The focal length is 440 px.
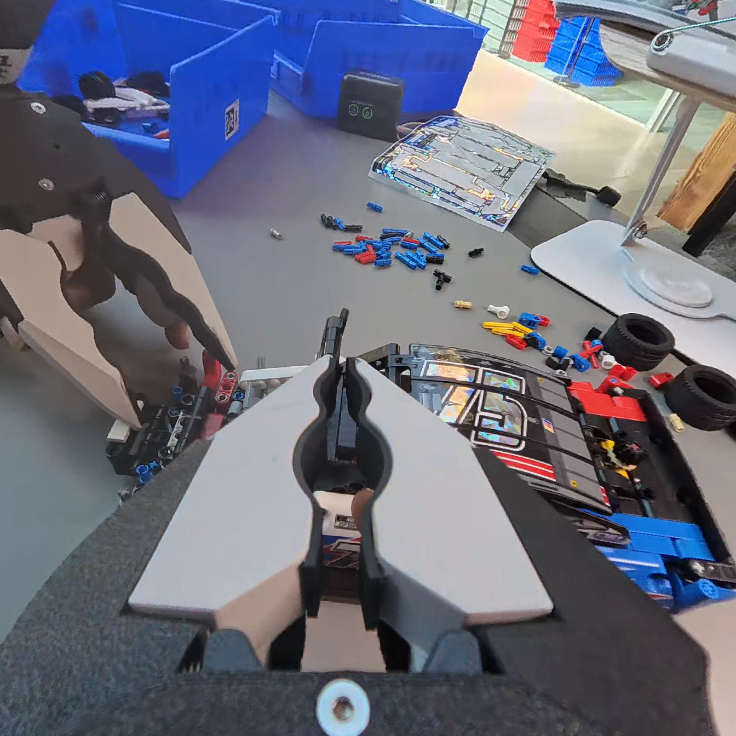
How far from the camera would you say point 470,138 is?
0.566 m

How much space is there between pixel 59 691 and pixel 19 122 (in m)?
0.247

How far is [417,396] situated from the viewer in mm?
188

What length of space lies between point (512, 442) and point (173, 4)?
0.642m

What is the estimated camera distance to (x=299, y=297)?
33.8 centimetres

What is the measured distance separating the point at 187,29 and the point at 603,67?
16.640 ft

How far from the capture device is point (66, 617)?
5.7 centimetres

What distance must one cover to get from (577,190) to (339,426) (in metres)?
0.539

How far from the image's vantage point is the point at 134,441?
0.204 m

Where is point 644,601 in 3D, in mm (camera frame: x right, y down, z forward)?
(40, 35, 65)

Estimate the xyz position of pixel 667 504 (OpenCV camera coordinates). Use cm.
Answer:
(13.1, 6.2, 19.8)

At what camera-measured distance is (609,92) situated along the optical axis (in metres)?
4.360

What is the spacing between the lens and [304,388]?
113 mm

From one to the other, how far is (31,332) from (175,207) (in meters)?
0.255

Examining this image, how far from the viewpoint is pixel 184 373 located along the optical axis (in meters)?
0.241

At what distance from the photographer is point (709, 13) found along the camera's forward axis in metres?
0.326

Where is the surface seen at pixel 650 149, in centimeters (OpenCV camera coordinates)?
(193.9, -147.9, 330.5)
